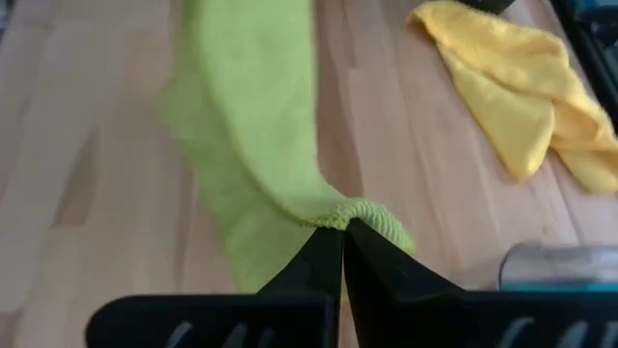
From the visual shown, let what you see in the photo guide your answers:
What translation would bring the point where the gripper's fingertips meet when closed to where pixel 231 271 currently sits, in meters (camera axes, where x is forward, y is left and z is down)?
(0.175, 0.086, 0.069)

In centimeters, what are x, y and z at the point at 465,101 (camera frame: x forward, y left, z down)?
(37.4, -18.3, -8.8)

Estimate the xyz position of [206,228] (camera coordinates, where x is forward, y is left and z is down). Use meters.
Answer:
(0.296, 0.102, 0.051)

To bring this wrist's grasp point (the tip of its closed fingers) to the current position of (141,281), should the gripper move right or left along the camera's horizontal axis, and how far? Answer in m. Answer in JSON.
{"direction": "left", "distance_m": 0.163}

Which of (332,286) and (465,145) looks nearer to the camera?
(332,286)

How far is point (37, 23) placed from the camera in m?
0.363

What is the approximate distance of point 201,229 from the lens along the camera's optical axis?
295mm

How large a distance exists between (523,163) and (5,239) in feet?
1.662

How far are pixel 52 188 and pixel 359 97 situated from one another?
1.078 feet

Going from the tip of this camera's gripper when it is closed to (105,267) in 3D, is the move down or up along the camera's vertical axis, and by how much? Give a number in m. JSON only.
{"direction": "down", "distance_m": 0.064}

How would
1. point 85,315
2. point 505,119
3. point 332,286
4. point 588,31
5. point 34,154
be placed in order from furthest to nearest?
point 588,31 > point 505,119 > point 34,154 > point 85,315 > point 332,286

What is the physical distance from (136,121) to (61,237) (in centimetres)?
13.0

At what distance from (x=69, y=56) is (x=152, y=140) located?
0.490 ft

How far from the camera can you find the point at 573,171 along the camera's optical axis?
347 mm

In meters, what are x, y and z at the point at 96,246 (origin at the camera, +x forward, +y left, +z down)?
(0.281, 0.197, 0.065)

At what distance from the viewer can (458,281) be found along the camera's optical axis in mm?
299

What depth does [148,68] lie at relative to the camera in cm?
35.5

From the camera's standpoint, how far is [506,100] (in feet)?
1.154

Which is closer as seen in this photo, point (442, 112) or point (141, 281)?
point (141, 281)

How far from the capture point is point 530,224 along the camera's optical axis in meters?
0.327

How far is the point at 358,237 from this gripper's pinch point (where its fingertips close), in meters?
0.024

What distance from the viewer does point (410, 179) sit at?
0.334 metres

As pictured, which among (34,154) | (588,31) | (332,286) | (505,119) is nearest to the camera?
(332,286)

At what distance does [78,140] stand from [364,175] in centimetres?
29.6

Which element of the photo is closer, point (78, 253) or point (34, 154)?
point (78, 253)

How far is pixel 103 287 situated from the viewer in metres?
0.269

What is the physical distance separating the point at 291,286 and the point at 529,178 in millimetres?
378
